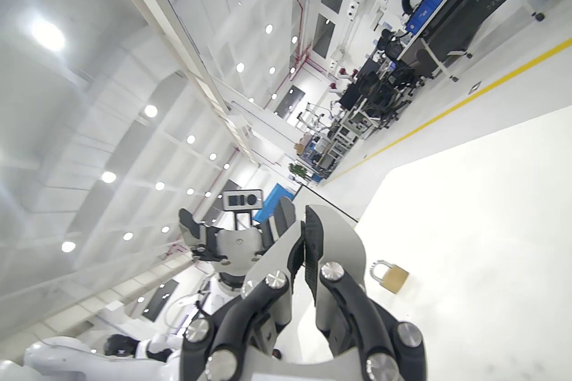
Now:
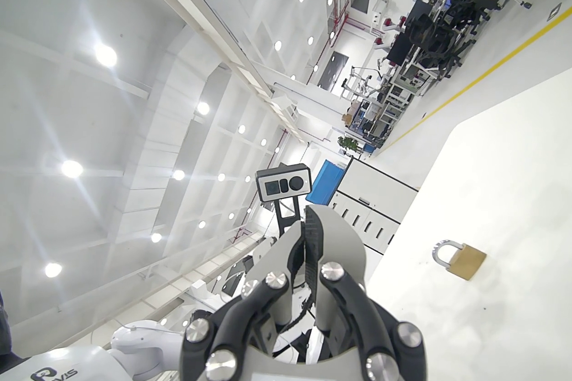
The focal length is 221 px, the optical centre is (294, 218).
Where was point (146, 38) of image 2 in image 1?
[100, 27]
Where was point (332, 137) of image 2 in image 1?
[283, 162]
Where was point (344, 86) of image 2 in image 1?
[299, 118]
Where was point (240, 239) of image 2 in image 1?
[173, 256]
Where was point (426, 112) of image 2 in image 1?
[367, 154]
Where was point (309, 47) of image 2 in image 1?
[270, 76]
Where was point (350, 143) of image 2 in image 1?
[300, 171]
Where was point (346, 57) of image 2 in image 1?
[303, 93]
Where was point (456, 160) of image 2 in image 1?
[388, 197]
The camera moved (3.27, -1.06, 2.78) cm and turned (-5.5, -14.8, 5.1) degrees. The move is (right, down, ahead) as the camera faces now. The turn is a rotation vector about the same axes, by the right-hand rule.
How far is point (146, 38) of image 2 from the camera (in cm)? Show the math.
In image 1: (100, 27)
Lens distortion: too large to triangulate
Depth by eye ≈ 272.8 cm
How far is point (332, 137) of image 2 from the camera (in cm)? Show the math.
In image 1: (283, 162)
Lens distortion: small
With the camera's turn undone = (283, 162) rotated by (5.5, 14.8, -5.1) degrees = (335, 136)
Parallax in x = 335 − 332 = 3 px, too small to triangulate
Depth by eye ≈ 647.3 cm
